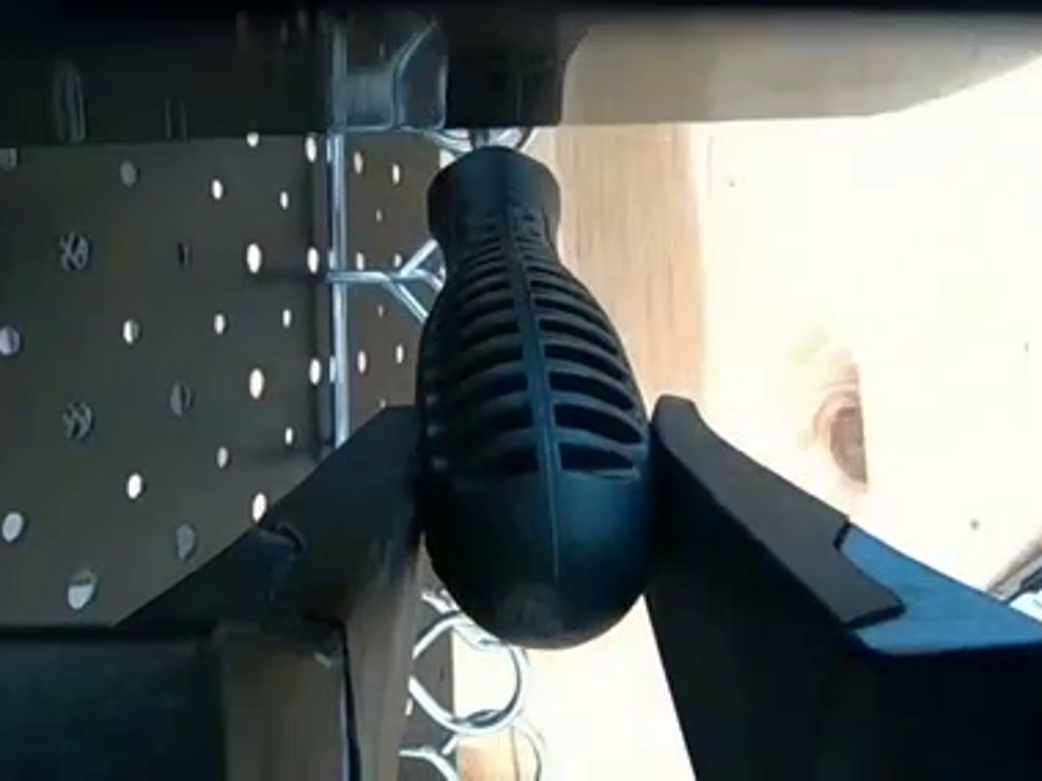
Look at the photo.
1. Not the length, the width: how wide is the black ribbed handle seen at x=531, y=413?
About 2.3 cm, judging by the image.
